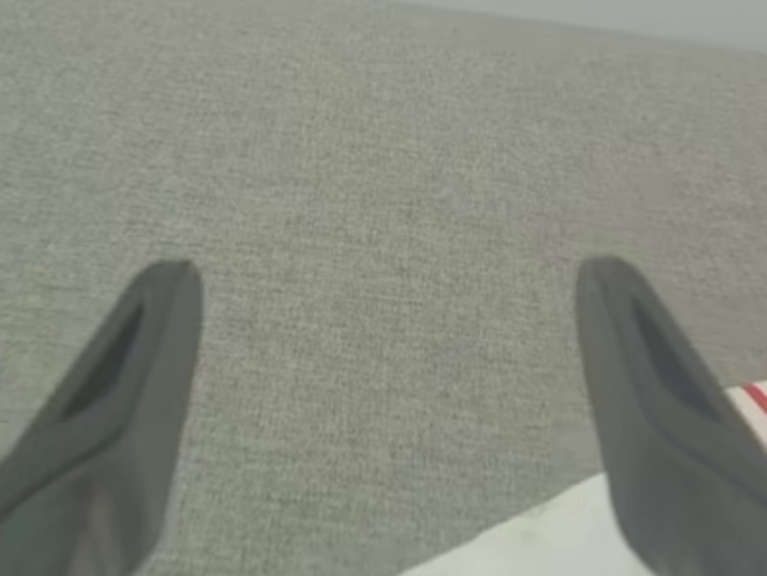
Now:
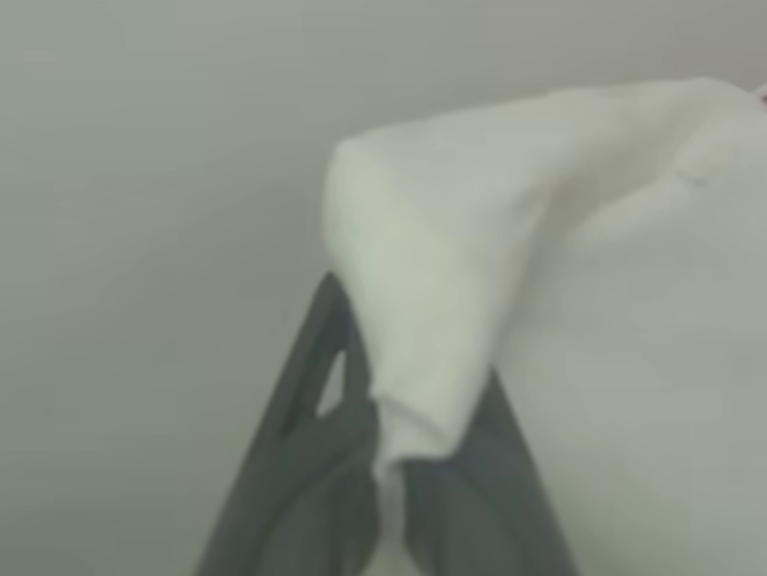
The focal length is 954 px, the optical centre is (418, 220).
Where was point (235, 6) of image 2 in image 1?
out of view
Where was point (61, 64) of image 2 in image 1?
out of view
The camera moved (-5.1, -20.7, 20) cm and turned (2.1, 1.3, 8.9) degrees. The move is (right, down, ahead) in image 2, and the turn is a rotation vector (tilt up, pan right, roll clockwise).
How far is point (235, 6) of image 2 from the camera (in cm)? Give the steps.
In image 1: out of view, so can't triangulate
Depth ~ 28.3 cm
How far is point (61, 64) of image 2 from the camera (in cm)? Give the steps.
In image 1: out of view, so can't triangulate
Depth ~ 28.7 cm
